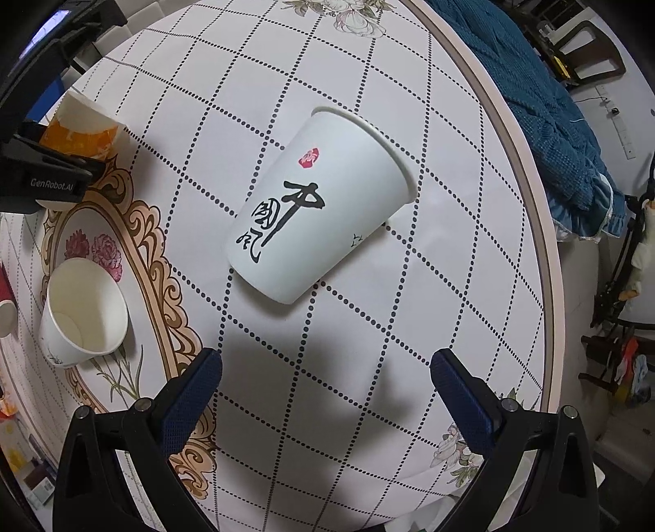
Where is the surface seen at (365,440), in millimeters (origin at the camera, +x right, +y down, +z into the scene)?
(35, 140, 184)

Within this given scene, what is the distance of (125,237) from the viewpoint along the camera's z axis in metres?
0.16

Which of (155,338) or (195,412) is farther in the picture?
(155,338)

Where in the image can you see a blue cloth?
[553,123]

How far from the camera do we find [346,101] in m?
0.17

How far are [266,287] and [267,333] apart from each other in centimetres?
6.5

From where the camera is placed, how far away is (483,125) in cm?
17.4

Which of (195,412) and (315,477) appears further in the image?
(315,477)

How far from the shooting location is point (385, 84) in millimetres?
166

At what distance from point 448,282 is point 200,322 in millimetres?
189

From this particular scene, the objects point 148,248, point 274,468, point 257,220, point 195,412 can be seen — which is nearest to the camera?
point 195,412

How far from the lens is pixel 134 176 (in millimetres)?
155

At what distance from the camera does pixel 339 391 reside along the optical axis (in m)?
0.18

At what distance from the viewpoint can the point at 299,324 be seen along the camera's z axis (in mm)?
173

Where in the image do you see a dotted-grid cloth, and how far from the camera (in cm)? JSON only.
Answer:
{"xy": [409, 348], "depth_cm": 18.1}

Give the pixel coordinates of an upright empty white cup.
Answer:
(82,311)

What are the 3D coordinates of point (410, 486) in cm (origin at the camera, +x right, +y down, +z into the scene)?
(9.3, 22.7, 19.3)

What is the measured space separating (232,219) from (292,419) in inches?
6.26

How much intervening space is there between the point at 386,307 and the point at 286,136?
0.14 meters

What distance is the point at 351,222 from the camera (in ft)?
0.37
